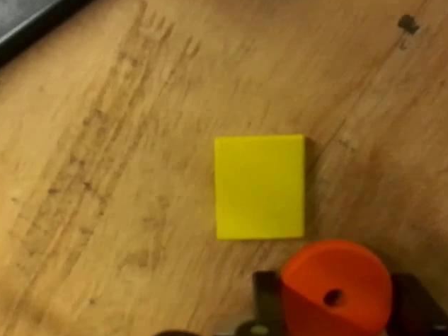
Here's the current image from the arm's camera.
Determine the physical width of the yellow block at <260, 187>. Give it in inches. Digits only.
1.1

